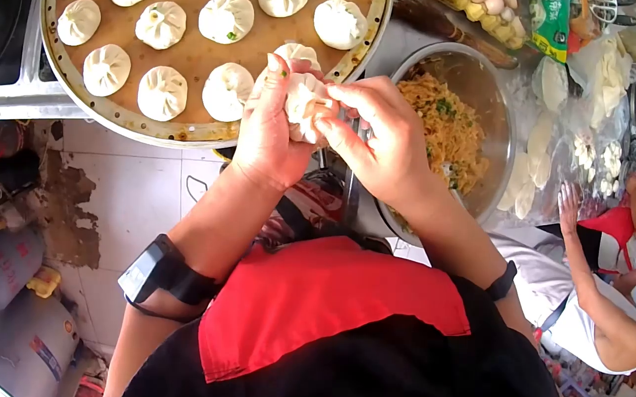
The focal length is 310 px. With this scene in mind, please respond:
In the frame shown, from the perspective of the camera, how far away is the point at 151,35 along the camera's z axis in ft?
0.940

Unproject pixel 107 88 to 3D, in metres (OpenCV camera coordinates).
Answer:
(-0.258, -0.133, 0.291)

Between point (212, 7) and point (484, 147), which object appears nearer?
point (212, 7)

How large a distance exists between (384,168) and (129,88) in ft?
1.085

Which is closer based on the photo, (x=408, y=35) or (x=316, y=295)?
(x=316, y=295)

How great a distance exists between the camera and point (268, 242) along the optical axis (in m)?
0.379

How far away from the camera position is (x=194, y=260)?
269mm

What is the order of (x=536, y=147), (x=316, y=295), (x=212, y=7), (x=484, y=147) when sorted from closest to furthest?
1. (x=316, y=295)
2. (x=212, y=7)
3. (x=484, y=147)
4. (x=536, y=147)

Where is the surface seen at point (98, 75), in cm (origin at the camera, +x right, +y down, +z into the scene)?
(-26.2, -14.5, 27.3)

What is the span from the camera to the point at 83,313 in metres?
1.378

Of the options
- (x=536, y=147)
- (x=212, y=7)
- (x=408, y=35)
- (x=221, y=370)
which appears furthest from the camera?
(x=536, y=147)

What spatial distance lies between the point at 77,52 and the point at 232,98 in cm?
24.1

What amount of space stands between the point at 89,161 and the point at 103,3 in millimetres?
1151

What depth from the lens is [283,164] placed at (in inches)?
10.65

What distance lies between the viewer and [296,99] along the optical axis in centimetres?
24.8

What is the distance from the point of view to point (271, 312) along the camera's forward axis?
0.195 meters

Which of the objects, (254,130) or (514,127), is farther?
(514,127)

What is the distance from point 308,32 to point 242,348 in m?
0.379

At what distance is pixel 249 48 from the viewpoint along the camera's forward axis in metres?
0.355

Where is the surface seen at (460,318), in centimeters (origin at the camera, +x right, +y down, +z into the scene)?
(11.3, 9.5, 20.7)

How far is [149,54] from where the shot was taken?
12.57 inches

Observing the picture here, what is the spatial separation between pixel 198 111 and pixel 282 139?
6.91 inches

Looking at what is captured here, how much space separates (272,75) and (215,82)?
0.434ft
